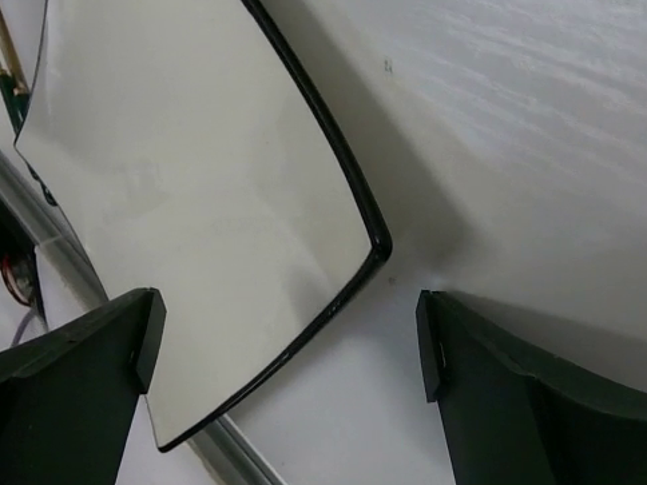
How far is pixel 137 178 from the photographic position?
265mm

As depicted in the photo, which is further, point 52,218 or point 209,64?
point 52,218

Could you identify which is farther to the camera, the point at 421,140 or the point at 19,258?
the point at 19,258

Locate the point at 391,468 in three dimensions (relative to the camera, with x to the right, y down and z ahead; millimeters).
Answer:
(23, 78, 183)

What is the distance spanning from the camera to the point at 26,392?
0.083m

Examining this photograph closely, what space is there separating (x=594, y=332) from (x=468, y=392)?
3.2 cm

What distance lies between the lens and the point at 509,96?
4.61 inches

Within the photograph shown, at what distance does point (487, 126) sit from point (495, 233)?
2.6 centimetres

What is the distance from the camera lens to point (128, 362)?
13.1cm

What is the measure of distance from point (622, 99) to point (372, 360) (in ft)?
0.352

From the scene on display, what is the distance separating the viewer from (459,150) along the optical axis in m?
0.130

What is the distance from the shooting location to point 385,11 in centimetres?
13.4

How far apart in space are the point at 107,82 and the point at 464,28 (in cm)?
19.8

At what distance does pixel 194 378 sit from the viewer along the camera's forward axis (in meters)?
0.250

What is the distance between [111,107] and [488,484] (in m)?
0.240

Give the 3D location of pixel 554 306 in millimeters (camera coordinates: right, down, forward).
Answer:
(54, 15, 124)

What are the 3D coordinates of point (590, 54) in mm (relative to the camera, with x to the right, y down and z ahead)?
(52, -37, 103)

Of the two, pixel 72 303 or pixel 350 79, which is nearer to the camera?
pixel 350 79

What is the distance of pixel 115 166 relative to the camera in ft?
0.904

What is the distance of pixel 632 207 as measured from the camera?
0.346 ft

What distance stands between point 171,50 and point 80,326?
0.138 m

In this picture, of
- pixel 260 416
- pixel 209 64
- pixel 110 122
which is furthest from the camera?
pixel 110 122

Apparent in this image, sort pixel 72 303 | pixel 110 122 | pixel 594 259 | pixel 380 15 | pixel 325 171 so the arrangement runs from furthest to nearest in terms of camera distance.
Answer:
1. pixel 72 303
2. pixel 110 122
3. pixel 325 171
4. pixel 380 15
5. pixel 594 259
